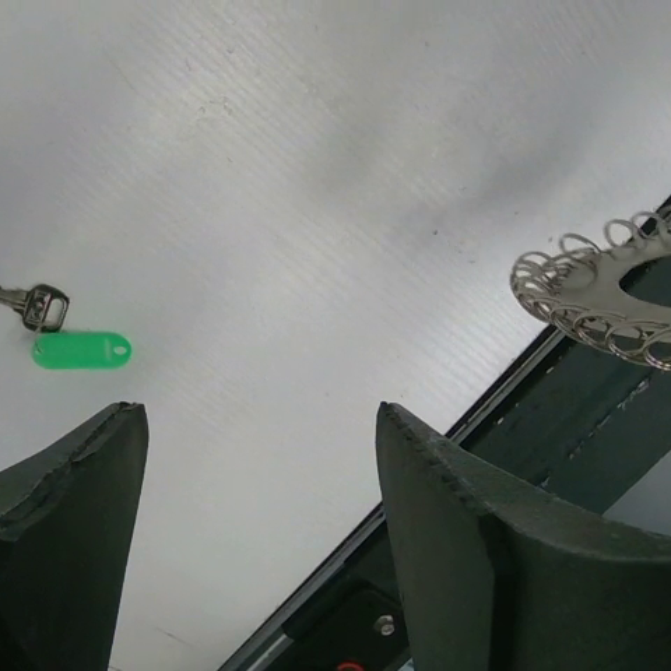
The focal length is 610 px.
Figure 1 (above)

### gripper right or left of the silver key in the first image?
right

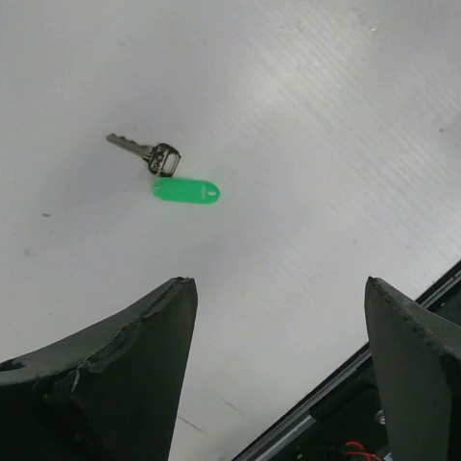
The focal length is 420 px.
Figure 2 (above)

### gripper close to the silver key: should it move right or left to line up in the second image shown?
left

